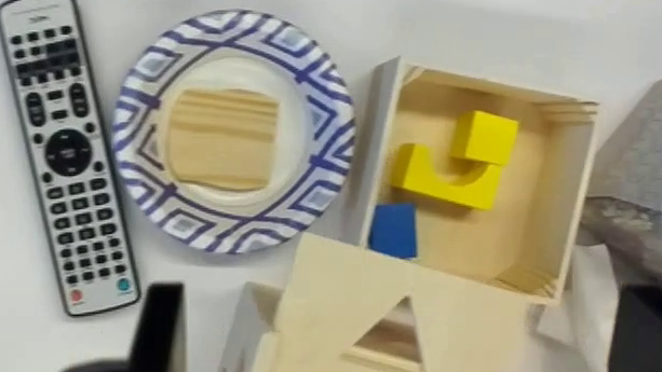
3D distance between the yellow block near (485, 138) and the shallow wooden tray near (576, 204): 0.068m
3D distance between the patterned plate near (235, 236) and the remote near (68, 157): 0.116m
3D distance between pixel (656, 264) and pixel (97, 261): 0.359m
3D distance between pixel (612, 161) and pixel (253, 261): 0.243m
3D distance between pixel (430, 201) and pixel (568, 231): 0.092m
